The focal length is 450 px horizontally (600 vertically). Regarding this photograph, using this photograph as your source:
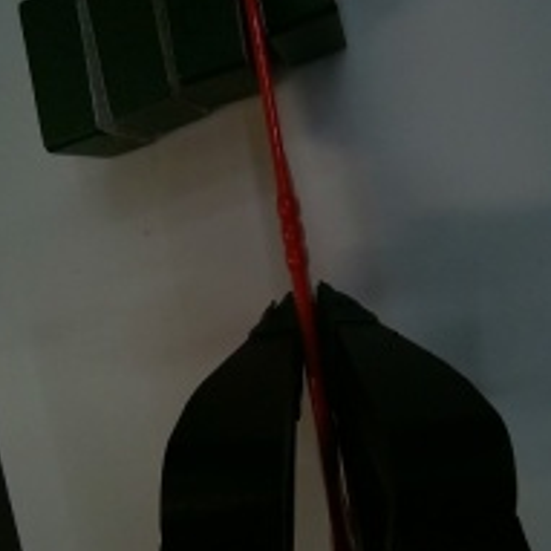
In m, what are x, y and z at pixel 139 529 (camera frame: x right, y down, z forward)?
(-0.059, 0.084, 0.201)

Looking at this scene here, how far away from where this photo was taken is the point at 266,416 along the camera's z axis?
3.07 inches

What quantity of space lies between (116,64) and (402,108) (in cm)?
9.7

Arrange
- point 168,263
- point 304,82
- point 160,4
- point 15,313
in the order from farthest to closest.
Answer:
point 15,313, point 168,263, point 304,82, point 160,4

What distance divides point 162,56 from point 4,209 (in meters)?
0.110

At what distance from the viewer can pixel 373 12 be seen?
157 millimetres

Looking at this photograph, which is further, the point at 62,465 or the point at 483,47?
the point at 62,465

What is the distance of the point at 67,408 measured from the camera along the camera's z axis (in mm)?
204

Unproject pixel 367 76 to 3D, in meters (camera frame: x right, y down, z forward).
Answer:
(0.033, -0.054, 0.160)

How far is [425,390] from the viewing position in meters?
0.083

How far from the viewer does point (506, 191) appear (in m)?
0.153

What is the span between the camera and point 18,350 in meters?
0.207

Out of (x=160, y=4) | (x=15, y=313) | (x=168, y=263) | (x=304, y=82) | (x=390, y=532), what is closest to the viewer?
(x=390, y=532)

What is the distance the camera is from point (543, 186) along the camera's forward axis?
0.493 ft

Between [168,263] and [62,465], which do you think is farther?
[62,465]

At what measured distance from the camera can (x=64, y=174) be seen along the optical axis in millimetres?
193

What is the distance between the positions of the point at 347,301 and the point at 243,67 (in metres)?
0.060

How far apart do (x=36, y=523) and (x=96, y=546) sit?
0.032m

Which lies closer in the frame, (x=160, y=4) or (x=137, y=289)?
(x=160, y=4)

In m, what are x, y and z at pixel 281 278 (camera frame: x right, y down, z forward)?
(0.002, 0.001, 0.175)

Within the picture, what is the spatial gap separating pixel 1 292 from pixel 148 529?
0.339ft

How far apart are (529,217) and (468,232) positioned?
20 millimetres

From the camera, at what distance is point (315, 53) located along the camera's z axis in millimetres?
155
